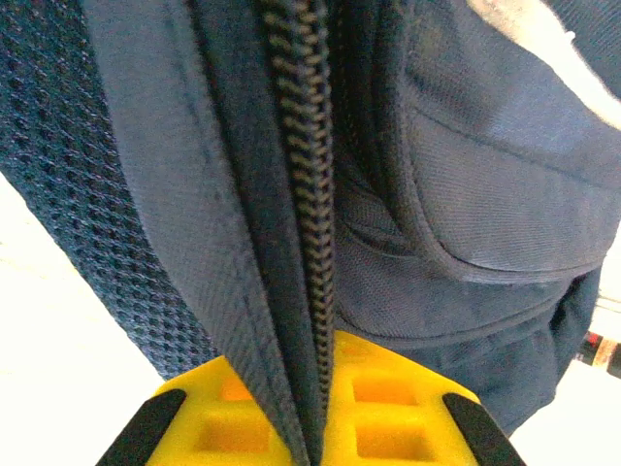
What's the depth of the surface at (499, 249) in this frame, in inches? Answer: About 4.6 inches
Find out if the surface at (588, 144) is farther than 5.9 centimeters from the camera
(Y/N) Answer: Y
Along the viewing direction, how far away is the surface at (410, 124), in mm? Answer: About 89 millimeters
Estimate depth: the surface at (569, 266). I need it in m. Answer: About 0.148 meters
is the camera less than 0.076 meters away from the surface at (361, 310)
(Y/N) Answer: N
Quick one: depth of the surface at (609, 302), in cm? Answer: About 75.5 centimeters
